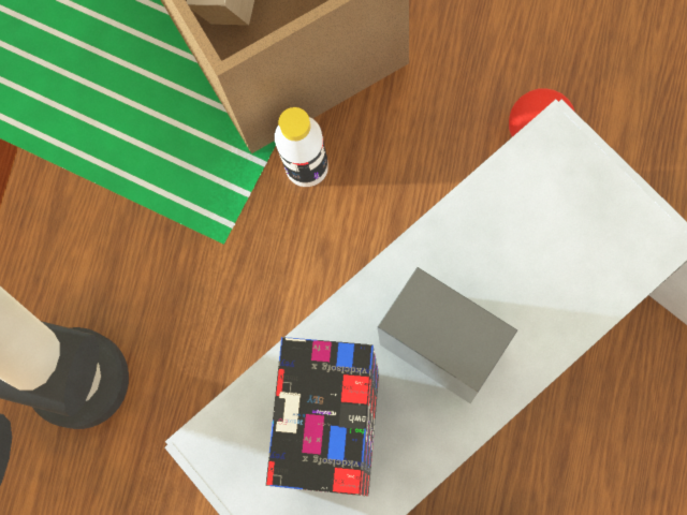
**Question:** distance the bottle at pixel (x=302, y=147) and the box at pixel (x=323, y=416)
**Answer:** 0.40 metres

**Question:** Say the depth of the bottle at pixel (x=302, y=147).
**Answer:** 1.05 metres

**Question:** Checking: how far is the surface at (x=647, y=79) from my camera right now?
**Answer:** 1.16 metres

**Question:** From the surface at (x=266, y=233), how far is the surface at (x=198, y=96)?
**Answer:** 0.18 metres

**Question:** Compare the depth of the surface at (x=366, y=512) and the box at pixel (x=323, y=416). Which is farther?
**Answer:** the surface at (x=366, y=512)

